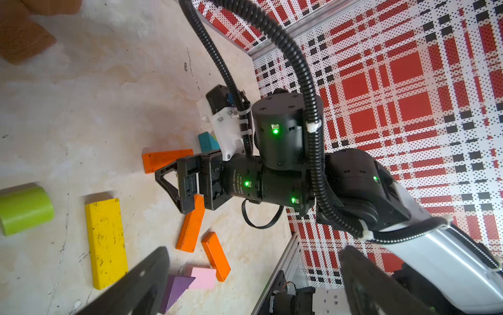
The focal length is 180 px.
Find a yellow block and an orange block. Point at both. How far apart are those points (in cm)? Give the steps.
Yellow block: at (109, 261), depth ≈ 20.0 cm
Orange block: at (212, 246), depth ≈ 33.7 cm
Offset across the image ≈ 9.9 cm
Depth offset = 33.7 - 20.0 = 13.7 cm
Distance = √(offset across the image² + depth offset²) = √(9.9² + 13.7²) = 16.9 cm
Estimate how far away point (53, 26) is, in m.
0.208
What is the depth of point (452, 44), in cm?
48.3
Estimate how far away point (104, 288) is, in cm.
20.4
